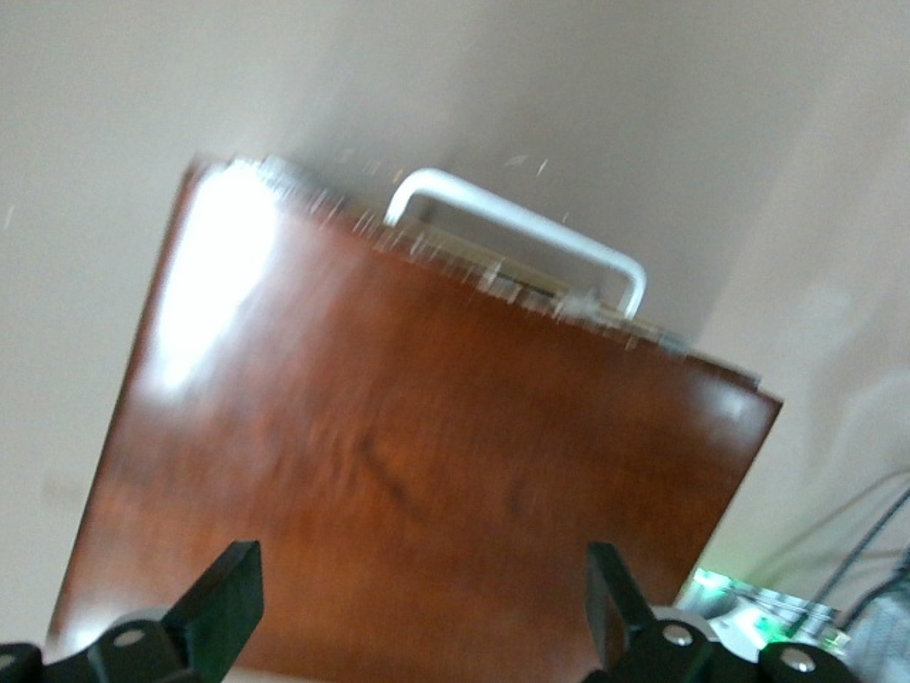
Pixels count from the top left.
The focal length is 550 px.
Q: Relative to the claw's center line in the wrist camera, how far up or down is the white handle at <519, 216>? Reply in plain English.
A: Roughly 147 millimetres up.
Q: Does reaching the white handle at <519, 216> mean moving the hand left or right? Reply in plain English.
A: Right, I think.
Q: Question for the scene: gripper goes 200 millimetres ahead in its facing direction — is the white handle at <519, 216> still beyond it? (Y/N)
A: Y
